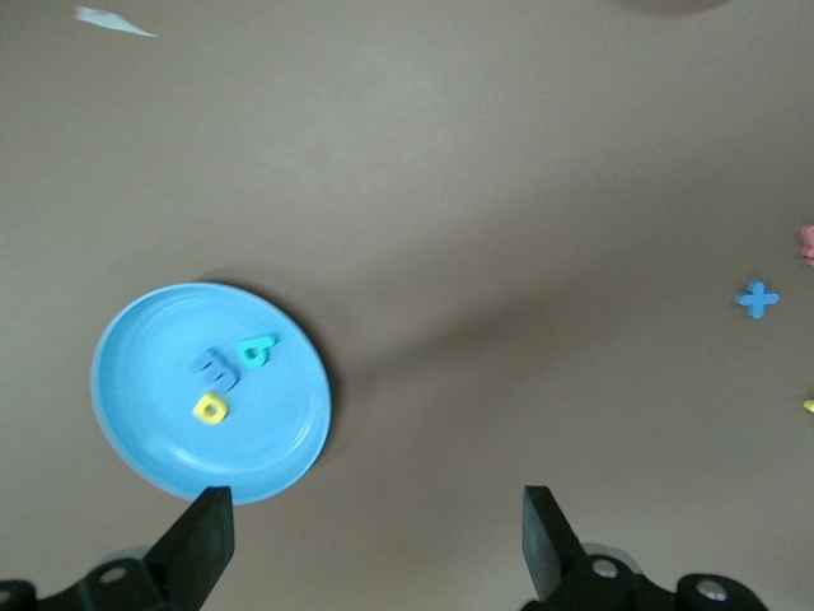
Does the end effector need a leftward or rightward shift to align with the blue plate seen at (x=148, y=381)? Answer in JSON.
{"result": "left"}
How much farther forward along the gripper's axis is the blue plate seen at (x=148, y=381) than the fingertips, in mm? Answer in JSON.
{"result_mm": 253}
